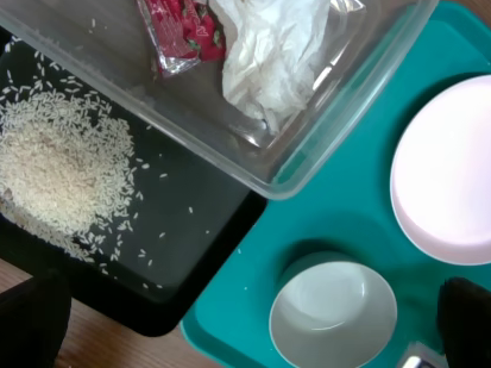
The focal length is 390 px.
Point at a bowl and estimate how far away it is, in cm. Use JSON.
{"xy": [334, 304], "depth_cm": 40.6}
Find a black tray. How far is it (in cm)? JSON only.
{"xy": [150, 312], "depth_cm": 38.6}
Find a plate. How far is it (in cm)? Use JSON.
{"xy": [485, 160], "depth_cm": 38.2}
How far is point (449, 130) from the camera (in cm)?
37.2
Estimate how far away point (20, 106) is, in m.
0.341
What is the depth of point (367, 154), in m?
0.375
